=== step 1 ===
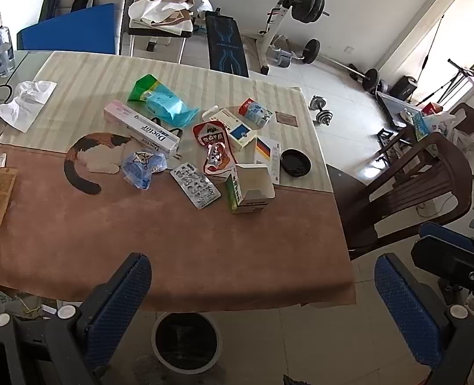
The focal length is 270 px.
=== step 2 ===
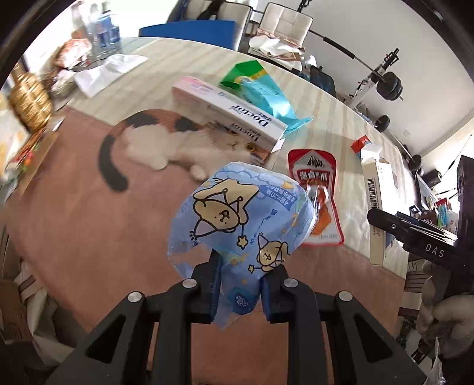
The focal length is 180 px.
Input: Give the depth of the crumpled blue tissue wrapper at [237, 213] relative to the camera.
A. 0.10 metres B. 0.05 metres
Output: A. 0.10 metres
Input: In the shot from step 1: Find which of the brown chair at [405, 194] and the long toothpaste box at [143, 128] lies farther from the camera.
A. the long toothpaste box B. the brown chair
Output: B. the brown chair
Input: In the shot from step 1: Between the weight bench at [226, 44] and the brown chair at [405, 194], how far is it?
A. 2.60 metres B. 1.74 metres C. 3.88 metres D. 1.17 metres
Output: B. 1.74 metres
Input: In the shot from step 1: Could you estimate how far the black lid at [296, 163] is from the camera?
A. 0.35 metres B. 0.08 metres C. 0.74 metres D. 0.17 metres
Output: C. 0.74 metres
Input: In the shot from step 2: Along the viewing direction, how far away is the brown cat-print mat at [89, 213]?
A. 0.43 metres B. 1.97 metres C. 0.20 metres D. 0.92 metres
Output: C. 0.20 metres
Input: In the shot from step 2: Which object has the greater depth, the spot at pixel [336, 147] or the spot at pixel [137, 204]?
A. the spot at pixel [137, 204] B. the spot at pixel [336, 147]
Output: B. the spot at pixel [336, 147]
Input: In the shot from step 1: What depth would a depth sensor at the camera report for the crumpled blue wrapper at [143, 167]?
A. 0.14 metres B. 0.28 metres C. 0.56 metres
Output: C. 0.56 metres
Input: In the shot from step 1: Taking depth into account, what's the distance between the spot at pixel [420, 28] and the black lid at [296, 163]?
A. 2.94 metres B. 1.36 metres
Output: A. 2.94 metres
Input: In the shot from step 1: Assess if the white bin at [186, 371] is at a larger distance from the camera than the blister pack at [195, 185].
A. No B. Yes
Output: B. Yes
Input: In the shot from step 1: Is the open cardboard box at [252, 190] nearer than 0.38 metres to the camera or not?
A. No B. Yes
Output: A. No
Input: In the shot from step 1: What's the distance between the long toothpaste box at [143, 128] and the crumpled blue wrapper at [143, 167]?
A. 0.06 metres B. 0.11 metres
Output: B. 0.11 metres
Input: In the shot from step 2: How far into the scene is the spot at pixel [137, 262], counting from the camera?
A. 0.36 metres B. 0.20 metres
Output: B. 0.20 metres
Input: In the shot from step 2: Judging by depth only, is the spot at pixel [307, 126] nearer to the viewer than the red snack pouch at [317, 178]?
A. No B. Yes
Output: A. No
